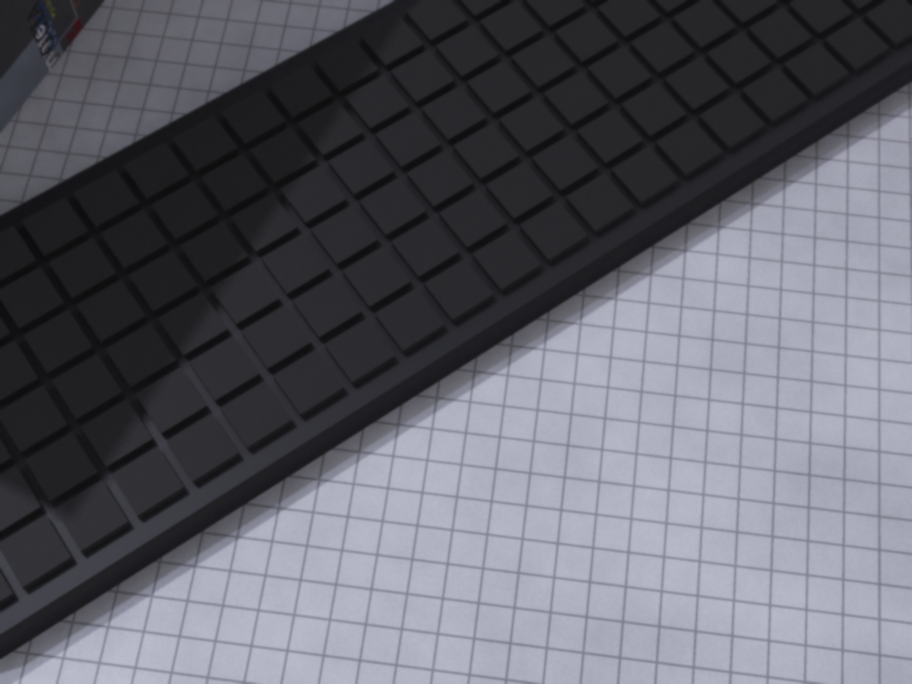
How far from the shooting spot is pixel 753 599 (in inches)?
16.66

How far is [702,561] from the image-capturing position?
0.43 m

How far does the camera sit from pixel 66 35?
0.51 m

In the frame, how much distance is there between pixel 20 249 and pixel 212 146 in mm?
72

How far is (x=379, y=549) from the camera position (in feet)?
1.41

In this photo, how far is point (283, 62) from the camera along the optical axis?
494mm

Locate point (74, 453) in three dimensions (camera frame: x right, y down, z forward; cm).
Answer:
(-11.6, 3.4, 42.6)

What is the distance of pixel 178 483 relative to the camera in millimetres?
421

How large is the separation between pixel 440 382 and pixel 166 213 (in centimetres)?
10.6

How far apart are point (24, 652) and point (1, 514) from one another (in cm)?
4.1

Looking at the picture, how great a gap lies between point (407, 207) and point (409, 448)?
0.08 metres

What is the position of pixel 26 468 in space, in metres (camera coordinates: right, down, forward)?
(-0.130, 0.038, 0.427)

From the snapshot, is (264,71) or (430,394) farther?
(264,71)

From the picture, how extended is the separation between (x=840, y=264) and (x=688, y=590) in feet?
0.42

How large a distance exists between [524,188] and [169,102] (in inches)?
5.31

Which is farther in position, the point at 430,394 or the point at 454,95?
the point at 454,95

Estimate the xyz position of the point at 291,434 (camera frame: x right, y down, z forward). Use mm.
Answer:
(-50, 28, 432)

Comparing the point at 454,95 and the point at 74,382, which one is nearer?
the point at 74,382

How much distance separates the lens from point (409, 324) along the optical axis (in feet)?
1.46

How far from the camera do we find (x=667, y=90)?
1.604ft

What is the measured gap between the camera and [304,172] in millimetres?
474
